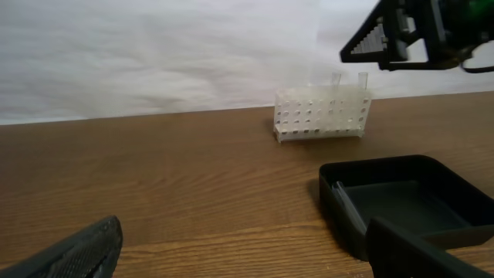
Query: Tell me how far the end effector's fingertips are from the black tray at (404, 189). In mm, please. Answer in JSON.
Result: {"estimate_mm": 368}
